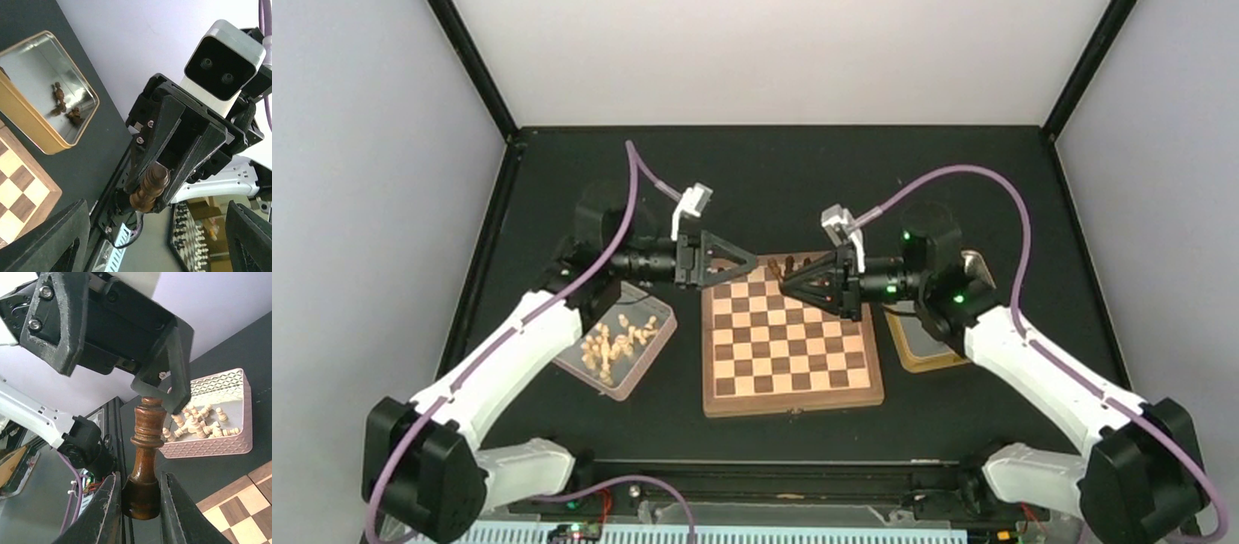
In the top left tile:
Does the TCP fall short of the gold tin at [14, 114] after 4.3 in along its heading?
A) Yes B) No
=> A
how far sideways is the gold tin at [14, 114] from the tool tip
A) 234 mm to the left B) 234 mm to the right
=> A
